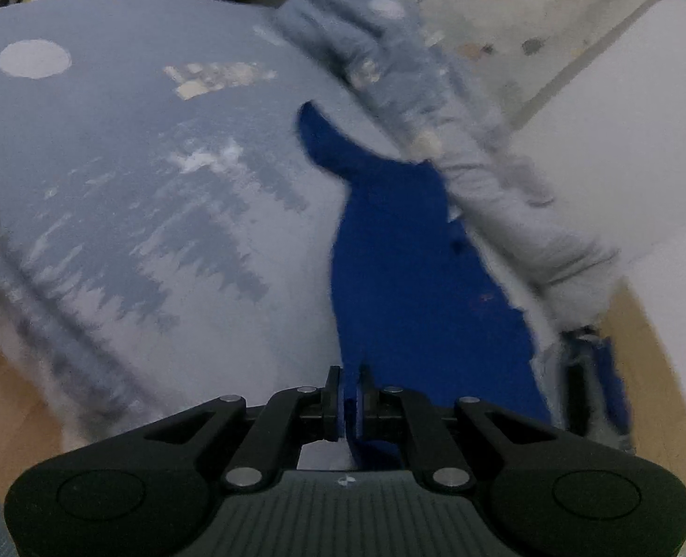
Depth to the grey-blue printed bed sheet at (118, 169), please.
~8.1 inches
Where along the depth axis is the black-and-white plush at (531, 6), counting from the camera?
I can't find the black-and-white plush in this picture.
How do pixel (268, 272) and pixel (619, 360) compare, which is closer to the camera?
pixel (268, 272)
